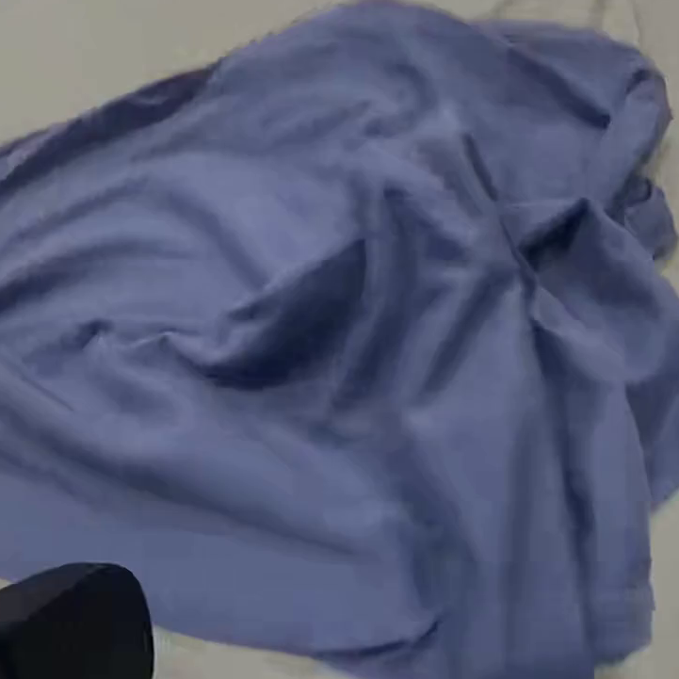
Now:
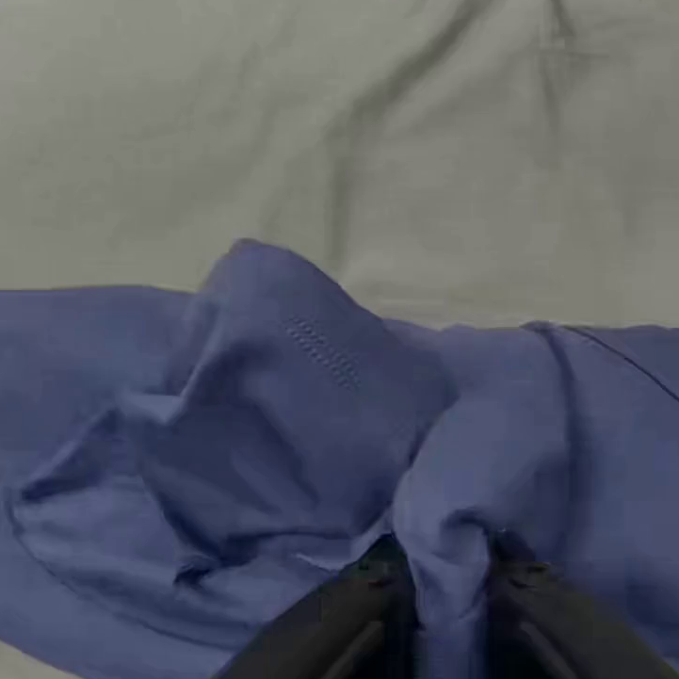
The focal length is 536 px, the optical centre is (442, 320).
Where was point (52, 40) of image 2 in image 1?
[93, 89]
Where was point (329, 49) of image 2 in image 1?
hidden
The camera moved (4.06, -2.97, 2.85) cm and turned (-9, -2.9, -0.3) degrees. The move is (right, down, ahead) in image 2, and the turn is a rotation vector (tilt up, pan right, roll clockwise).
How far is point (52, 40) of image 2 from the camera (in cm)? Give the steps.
Same point in image 1: (93, 89)
Lens distortion: too large to triangulate
Estimated depth: about 34.0 cm
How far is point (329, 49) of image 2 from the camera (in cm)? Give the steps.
Same point in image 1: hidden, so can't triangulate
Estimated depth: about 24.3 cm
